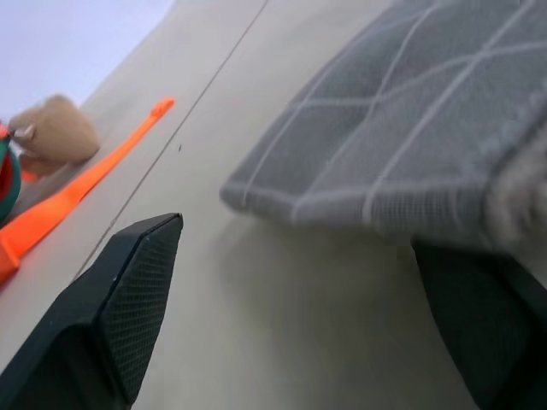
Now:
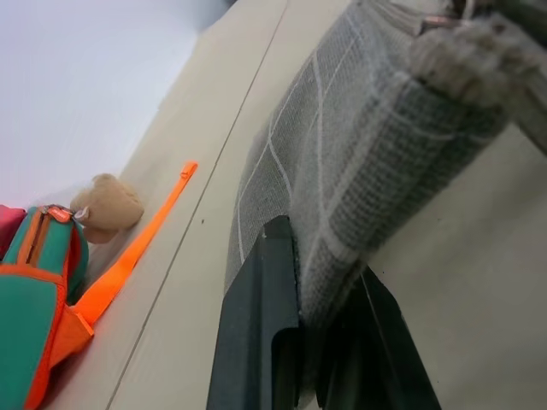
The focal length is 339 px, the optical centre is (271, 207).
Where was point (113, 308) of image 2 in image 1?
[50, 239]
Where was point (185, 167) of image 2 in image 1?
[158, 105]
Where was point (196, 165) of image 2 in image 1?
[172, 102]
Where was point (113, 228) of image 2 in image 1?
[59, 159]
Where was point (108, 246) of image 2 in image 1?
[49, 180]
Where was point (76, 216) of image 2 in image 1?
[16, 134]
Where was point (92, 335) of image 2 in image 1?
[17, 267]
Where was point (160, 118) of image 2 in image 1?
[125, 66]
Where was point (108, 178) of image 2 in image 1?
[64, 101]
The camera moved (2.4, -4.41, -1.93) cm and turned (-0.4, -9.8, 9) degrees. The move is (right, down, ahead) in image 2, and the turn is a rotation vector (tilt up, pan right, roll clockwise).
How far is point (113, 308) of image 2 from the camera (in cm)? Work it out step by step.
Same point in image 1: (50, 239)
Lens distortion: small
With the camera's turn undone = (50, 239) rotated by (0.4, 9.8, -9) degrees = (132, 261)
Disparity in y = 261 − 308 = -47 px
Pixels from centre = 261 − 207 = 54 px
Depth = (focal length × move down − pixels from centre × move ahead) ÷ disparity = (339 × (-4.41) − 54 × (-1.93)) ÷ (-47) = (-1494.99 − (-104.22)) ÷ (-47) = -1390.77 ÷ (-47) = 29.6 cm
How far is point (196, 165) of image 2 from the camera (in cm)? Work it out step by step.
Same point in image 1: (172, 102)
Lens distortion: small
With the camera's turn undone = (172, 102) rotated by (0.4, 9.8, -9) degrees = (218, 115)
Disparity in y = 115 − 165 = -50 px
Pixels from centre = 115 − 207 = -92 px
Depth = (focal length × move down − pixels from centre × move ahead) ÷ disparity = (339 × (-4.41) − (-92) × (-1.93)) ÷ (-50) = (-1494.99 − 177.56) ÷ (-50) = -1672.55 ÷ (-50) = 33.5 cm
